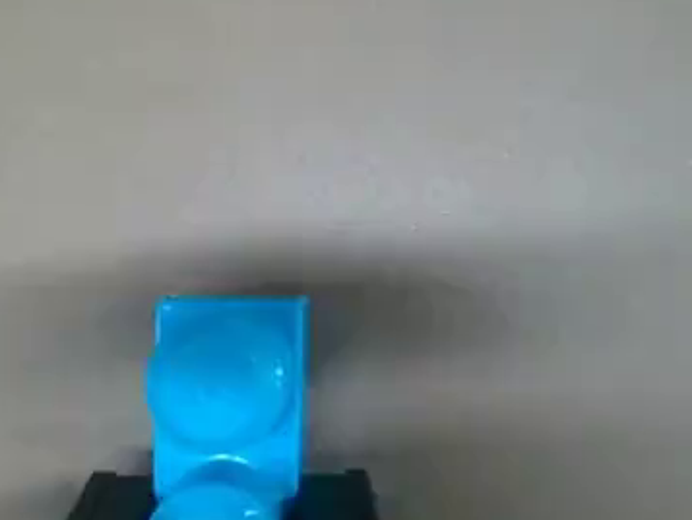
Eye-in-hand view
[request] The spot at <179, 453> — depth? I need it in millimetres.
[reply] 129
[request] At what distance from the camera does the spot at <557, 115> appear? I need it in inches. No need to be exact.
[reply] 8
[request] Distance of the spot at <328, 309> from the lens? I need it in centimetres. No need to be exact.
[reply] 19
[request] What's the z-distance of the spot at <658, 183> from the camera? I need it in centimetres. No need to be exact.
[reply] 19
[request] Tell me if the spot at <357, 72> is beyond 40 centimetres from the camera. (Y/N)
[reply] N
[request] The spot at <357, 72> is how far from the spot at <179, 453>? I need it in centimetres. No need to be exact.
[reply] 11
